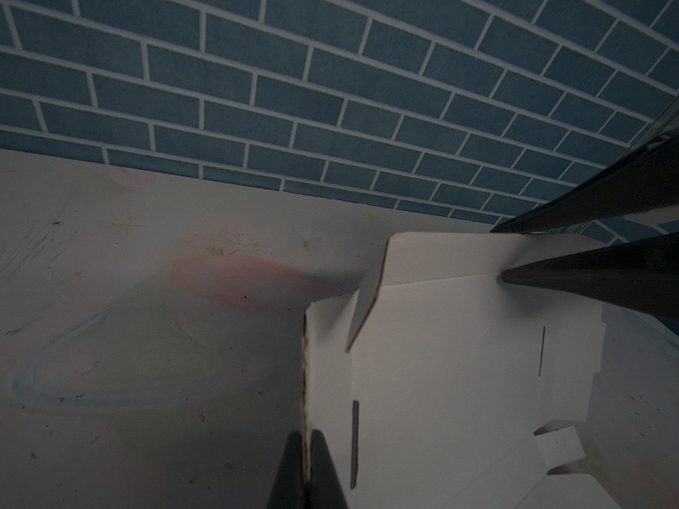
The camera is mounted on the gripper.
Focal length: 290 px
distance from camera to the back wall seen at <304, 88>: 39.9 cm
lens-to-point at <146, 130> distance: 36.9 cm
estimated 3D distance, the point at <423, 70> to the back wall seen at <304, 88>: 16.7 cm
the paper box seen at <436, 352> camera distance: 15.3 cm
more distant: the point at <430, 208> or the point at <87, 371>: the point at <430, 208>
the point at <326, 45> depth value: 37.9 cm
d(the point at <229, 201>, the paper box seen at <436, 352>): 31.7 cm
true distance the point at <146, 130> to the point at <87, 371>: 31.7 cm
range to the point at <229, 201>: 37.2 cm
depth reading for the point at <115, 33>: 30.7 cm
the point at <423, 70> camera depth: 43.4 cm
